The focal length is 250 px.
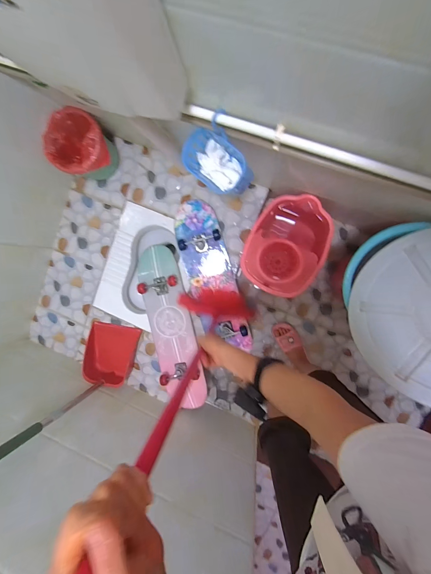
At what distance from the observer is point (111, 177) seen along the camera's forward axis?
115.0 centimetres

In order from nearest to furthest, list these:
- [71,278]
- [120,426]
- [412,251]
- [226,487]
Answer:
1. [412,251]
2. [226,487]
3. [120,426]
4. [71,278]

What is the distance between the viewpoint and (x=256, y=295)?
4.025 feet

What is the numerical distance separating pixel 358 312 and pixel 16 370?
1.54 meters

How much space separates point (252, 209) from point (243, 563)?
1228 mm

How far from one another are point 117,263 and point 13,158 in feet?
1.89

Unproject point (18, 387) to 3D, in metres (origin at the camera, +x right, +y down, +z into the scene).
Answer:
(-0.739, 0.378, 0.947)

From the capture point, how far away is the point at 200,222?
42.49 inches

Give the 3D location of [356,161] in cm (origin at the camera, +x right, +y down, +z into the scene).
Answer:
(32.5, -28.9, 58.3)

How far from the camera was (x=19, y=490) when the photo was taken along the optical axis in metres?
0.68

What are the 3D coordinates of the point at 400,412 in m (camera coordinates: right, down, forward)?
(0.851, 0.578, 1.162)

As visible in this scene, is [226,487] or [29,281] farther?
[29,281]

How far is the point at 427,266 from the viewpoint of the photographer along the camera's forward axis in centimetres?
70.9

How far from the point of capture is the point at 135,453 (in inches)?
43.91

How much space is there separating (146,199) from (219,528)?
1.27 meters

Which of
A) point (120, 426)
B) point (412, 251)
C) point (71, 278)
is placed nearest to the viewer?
point (412, 251)

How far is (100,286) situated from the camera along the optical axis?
1221mm

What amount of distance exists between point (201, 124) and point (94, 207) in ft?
2.56

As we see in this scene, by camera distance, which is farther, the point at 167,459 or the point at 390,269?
the point at 167,459

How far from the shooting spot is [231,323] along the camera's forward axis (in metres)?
1.13

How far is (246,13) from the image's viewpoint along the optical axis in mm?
515

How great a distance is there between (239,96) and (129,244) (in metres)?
0.78

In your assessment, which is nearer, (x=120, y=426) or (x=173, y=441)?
(x=120, y=426)
